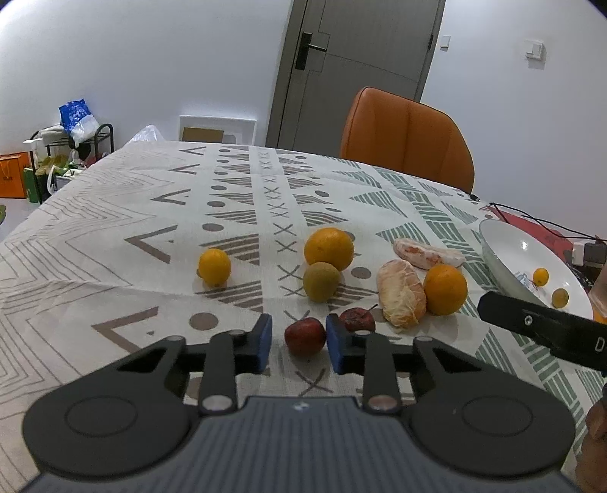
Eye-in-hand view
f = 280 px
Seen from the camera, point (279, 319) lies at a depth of 185 mm.
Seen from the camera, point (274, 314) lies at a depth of 188 mm.
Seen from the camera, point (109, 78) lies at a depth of 1171 mm.
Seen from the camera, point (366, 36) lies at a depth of 1251 mm.
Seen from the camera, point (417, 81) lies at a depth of 1433 mm.
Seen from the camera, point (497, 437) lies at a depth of 39 mm.
